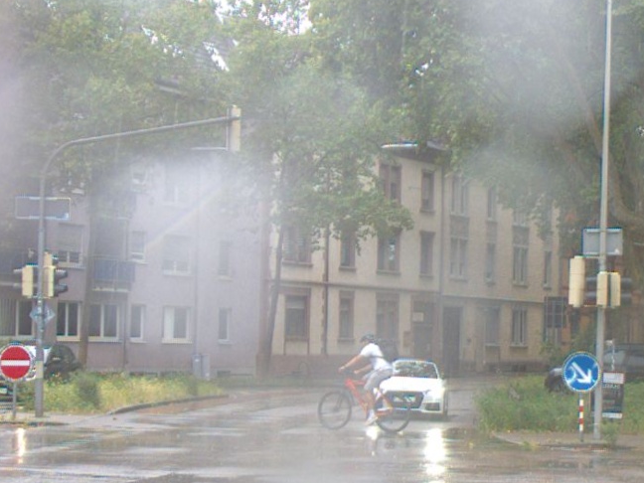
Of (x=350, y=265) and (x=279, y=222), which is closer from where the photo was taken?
(x=279, y=222)

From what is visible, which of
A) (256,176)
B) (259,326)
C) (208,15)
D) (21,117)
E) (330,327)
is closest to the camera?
(21,117)

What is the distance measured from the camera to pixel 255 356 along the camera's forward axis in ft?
236

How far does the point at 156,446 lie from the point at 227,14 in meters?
38.2

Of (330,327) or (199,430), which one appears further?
(330,327)

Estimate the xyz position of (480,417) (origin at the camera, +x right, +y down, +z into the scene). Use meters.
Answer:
(2.69, 2.86, 27.07)

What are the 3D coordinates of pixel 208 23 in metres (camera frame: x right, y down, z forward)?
(-4.11, -7.52, 58.74)

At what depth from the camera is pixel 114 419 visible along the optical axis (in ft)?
97.1

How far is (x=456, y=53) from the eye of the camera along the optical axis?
3339 centimetres

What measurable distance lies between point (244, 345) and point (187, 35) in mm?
19877

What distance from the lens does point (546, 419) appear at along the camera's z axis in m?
31.6

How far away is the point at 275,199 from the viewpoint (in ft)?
227

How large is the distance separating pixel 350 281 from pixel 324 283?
2.49m

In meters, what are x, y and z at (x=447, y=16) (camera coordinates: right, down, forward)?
(2.63, -4.48, 33.78)

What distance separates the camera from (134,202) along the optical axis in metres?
64.4

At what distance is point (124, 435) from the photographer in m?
29.6

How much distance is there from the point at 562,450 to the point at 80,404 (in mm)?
12069

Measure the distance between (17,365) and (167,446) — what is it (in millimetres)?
3069

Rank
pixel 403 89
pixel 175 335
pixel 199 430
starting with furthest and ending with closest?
pixel 175 335, pixel 403 89, pixel 199 430

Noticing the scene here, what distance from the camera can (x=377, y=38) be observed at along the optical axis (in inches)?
1446

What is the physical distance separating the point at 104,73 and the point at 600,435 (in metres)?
28.7

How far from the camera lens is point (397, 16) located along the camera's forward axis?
3398 centimetres

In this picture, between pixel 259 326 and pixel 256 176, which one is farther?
pixel 259 326
